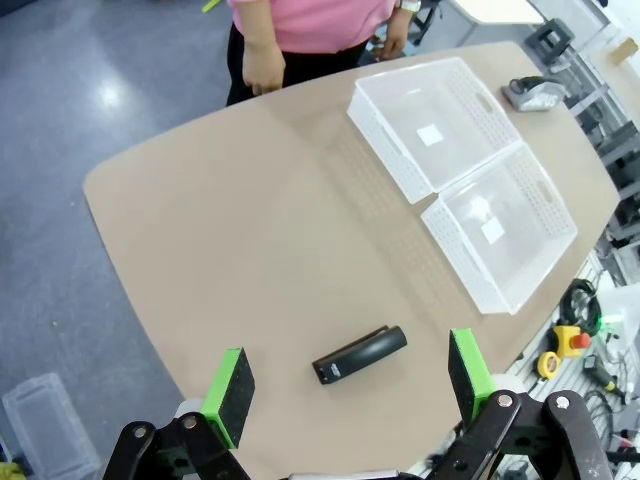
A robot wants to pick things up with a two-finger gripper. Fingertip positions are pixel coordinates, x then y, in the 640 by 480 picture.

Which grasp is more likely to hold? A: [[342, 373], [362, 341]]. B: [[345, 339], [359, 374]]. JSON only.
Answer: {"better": "B", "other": "too_narrow"}

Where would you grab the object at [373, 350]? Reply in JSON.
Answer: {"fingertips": [[348, 337], [364, 372]]}

